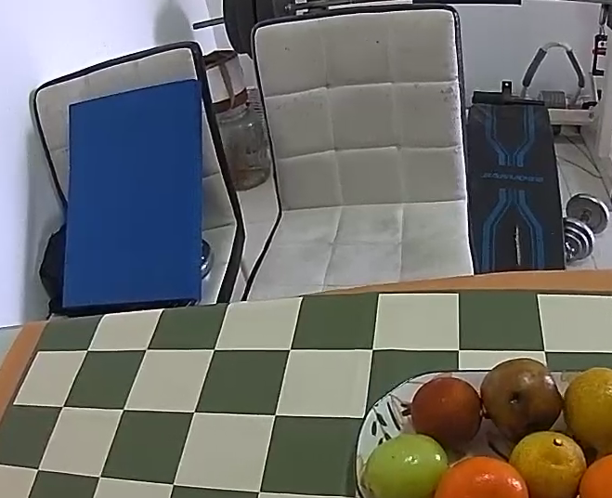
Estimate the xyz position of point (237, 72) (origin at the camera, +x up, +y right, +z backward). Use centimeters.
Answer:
(66.3, -26.5, -204.9)

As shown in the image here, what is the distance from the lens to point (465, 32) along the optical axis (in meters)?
2.051

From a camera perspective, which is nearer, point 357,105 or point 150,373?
point 150,373

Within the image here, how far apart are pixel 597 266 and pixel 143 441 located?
148.7 centimetres

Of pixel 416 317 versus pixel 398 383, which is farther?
pixel 416 317

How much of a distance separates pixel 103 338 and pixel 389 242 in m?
0.653

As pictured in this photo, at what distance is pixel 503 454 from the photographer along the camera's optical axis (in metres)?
0.407

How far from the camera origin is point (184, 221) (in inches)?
42.41

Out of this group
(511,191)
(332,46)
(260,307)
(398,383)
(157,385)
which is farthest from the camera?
(511,191)

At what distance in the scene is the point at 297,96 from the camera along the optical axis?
1.134m

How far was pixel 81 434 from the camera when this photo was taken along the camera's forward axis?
51.9 centimetres

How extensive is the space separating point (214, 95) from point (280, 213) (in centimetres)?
99.4

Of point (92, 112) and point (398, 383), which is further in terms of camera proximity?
point (92, 112)

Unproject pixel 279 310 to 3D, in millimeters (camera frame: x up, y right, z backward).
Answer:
(-64, -27, -591)

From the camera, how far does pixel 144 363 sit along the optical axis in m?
0.573

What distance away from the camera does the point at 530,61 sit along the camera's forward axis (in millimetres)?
2051

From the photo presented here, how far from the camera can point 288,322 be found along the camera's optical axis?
0.575 meters

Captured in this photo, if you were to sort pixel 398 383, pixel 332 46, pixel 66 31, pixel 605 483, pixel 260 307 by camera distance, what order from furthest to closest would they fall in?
pixel 66 31, pixel 332 46, pixel 260 307, pixel 398 383, pixel 605 483

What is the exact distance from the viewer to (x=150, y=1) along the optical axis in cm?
172.3

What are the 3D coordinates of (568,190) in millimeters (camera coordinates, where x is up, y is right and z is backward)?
(240, 924, -1892)

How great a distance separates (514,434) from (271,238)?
2.855 ft

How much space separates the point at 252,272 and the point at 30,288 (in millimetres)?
502

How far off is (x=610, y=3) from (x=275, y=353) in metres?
1.704
